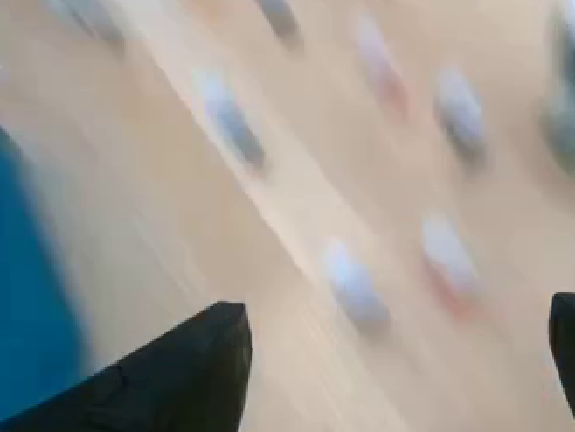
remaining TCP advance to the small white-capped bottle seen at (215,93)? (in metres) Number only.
0.30
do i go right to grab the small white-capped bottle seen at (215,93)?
No.
